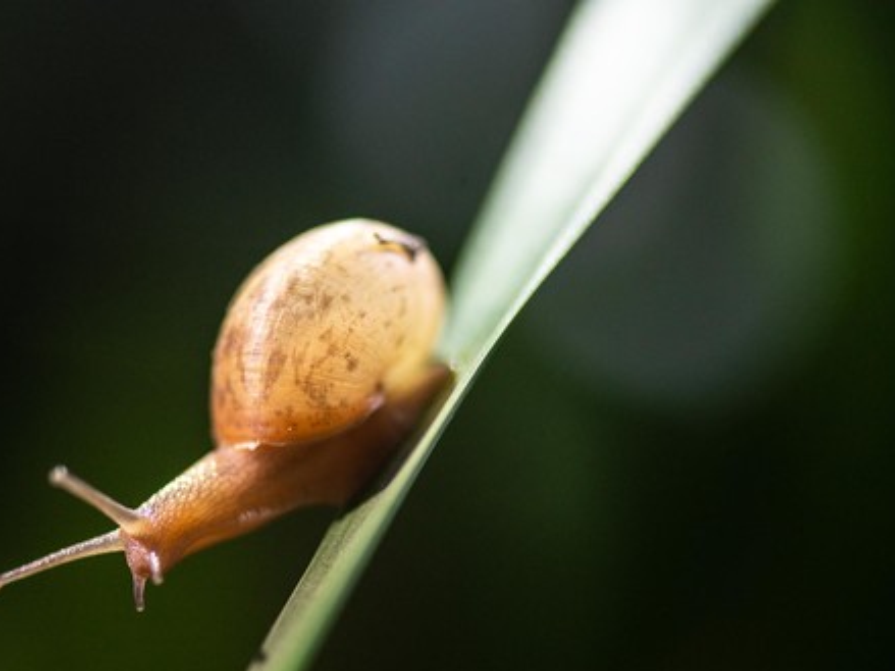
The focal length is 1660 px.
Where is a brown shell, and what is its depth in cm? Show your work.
Position in the image: (325, 333)
Edge pixels: (215, 433), (425, 245)
Apparent size = √((425 - 215)² + (433 - 245)²) = 282 px
Physical size ≈ 1.3 cm
Depth = focal length × physical size / apparent size = 1660 × 1.3 / 282 = 7.7 cm
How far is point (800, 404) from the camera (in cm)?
8.0
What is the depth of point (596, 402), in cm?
8.8
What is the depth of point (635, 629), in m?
0.082
